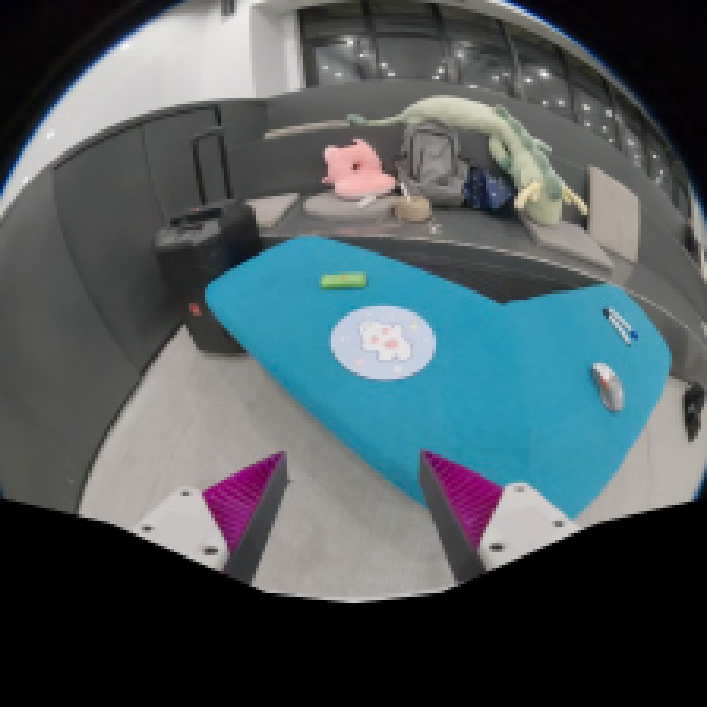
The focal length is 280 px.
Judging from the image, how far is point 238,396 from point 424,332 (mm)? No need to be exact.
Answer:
740 millimeters
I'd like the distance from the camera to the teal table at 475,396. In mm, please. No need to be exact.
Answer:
427 millimeters
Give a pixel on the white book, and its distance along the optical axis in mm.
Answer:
not in the image
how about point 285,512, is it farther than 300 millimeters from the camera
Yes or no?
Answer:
yes
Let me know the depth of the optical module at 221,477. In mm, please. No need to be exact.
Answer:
no optical module in this image
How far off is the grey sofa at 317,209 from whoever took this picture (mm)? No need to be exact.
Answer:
1050 millimeters
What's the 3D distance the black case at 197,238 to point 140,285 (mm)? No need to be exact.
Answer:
521 millimeters
